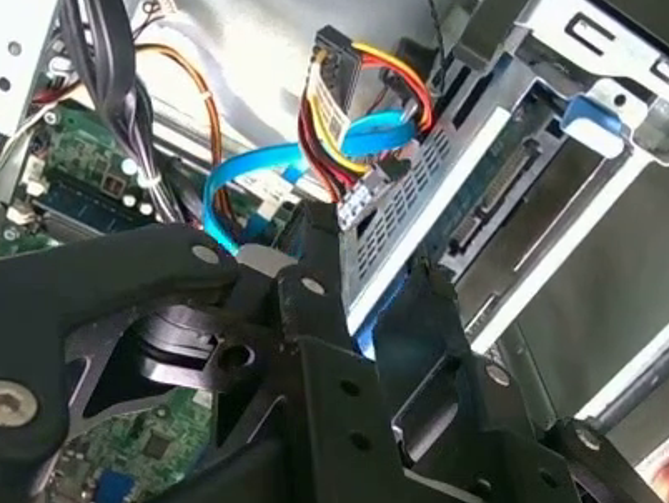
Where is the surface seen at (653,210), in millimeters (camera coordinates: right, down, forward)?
(126, -16, 265)

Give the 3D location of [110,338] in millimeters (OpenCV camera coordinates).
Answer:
(-32, 12, 92)

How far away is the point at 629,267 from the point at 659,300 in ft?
0.09

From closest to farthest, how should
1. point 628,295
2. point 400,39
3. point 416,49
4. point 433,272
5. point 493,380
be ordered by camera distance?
point 493,380 < point 433,272 < point 628,295 < point 416,49 < point 400,39

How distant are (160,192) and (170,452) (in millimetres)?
223

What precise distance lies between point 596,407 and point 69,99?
276 mm

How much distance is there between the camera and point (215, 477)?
0.07 metres

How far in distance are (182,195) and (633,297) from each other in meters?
0.19

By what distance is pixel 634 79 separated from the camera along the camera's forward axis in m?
0.17

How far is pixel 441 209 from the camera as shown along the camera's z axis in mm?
204

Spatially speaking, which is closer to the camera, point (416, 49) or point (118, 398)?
point (118, 398)

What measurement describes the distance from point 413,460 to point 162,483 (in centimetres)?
36.9

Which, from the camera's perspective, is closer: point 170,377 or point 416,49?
point 170,377

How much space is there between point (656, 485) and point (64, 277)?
1.548ft

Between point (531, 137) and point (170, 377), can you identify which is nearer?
point (170, 377)

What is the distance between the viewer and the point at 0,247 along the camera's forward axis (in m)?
0.36

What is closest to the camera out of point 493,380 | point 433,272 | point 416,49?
point 493,380

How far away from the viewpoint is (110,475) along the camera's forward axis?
0.43 metres

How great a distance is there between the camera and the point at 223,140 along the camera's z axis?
0.34 metres

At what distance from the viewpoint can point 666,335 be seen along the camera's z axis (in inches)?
7.89

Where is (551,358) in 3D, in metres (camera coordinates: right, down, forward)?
(0.094, 0.047, 0.286)

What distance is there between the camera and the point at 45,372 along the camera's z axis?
0.234ft

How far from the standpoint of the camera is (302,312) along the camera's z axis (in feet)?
0.36
